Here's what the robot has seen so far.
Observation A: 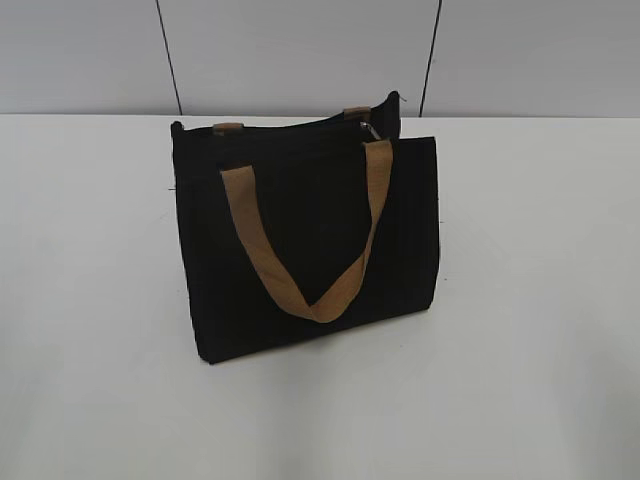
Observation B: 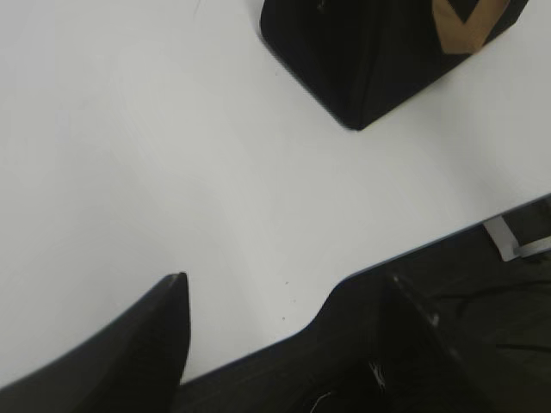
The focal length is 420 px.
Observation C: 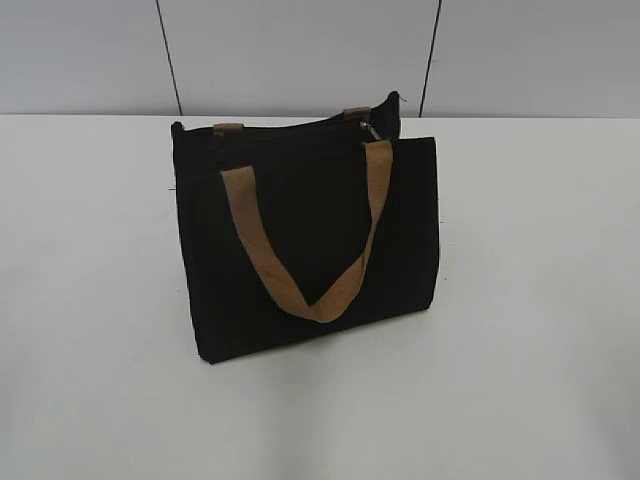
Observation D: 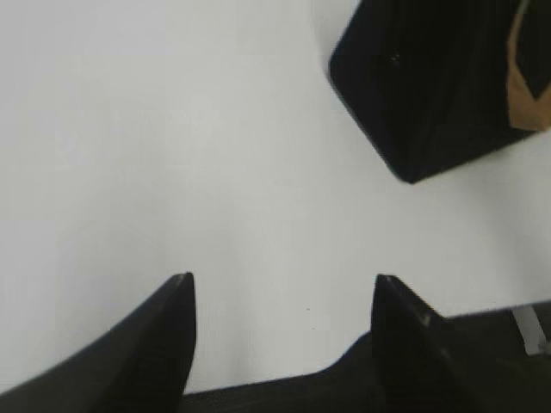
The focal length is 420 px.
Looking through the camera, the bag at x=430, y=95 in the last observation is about 31.6 cm away.
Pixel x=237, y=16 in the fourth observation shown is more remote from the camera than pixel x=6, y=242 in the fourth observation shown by 14.7 cm.
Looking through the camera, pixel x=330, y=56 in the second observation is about 34.3 cm away.
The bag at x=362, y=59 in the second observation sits 32.1 cm from the camera.
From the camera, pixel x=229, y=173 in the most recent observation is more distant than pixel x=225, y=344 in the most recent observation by 6.7 cm.
